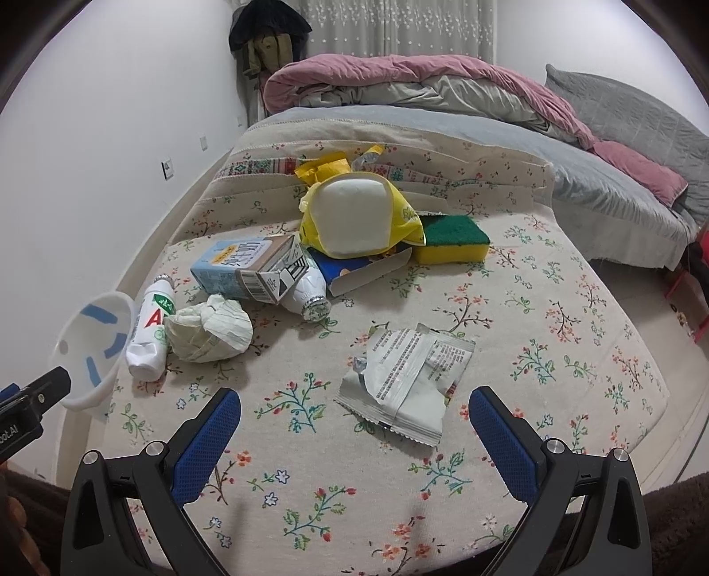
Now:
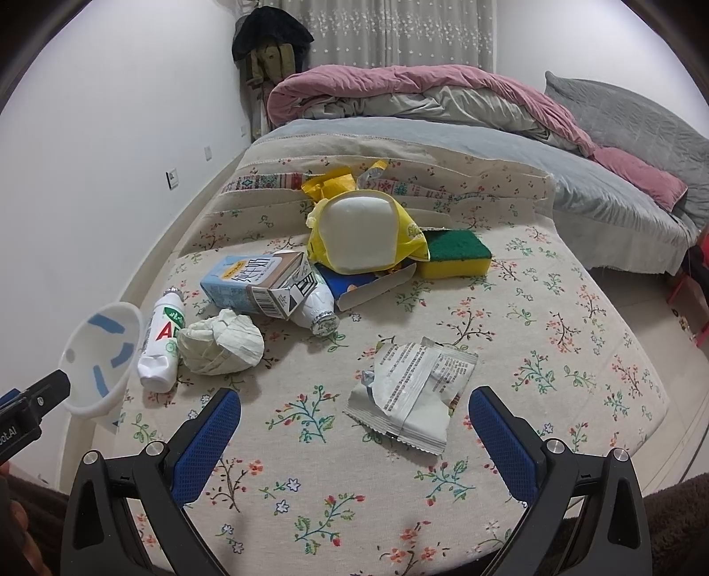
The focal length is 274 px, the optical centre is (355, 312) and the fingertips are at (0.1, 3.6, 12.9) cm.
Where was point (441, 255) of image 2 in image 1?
[437, 240]
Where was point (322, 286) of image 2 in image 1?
[314, 270]
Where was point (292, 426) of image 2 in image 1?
[281, 415]
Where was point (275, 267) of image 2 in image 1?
[265, 250]
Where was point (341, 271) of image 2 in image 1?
[334, 255]
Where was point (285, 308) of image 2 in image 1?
[274, 292]
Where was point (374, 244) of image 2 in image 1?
[368, 227]
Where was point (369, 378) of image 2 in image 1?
[362, 365]
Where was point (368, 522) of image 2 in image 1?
[358, 516]
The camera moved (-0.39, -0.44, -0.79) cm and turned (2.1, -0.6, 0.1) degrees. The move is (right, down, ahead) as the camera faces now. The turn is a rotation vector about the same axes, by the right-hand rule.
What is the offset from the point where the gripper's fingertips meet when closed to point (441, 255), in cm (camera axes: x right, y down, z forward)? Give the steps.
In image 1: (437, 240)
Lens distortion: small
Without the rotation = (437, 240) rotated by (-2.1, 0.6, -0.1) degrees = (439, 250)
Parallax in y = 250 - 255 = -5 px, too small to triangulate
Depth ≈ 26.6 cm
Right of the camera ≈ 8.8 cm
Down from the camera ≈ -5.8 cm
From the fingertips = (right, down, depth) - fingertips = (8.8, -5.8, 26.6) - (0.1, 3.6, 12.9) = (8.7, -9.4, 13.7) cm
Between the fingers? no
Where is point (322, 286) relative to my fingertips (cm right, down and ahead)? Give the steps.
In image 1: (314, 270)
Lens distortion: small
Without the rotation = (314, 270) rotated by (-2.1, 0.6, -0.1) degrees = (317, 280)
Parallax in y = 280 - 286 = -6 px, too small to triangulate
Depth ≈ 23.9 cm
Right of the camera = (x - centre x) × depth / focal length = (322 - 355) × 23.9 / 274 = -2.9 cm
Down from the camera = (y - centre y) × depth / focal length = (286 - 312) × 23.9 / 274 = -2.3 cm
From the fingertips = (right, down, depth) - fingertips = (-2.9, -2.3, 23.9) - (0.1, 3.6, 12.9) = (-3.0, -5.9, 11.0) cm
Between the fingers? no
